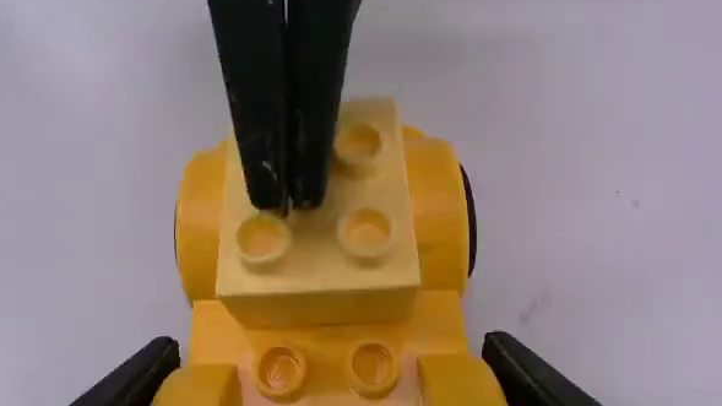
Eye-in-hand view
finger alignment to the block seen at <338, 263> ... Right: 0.001 m and up: 0.029 m.
range to the block seen at <338, 263> ... 0.076 m.
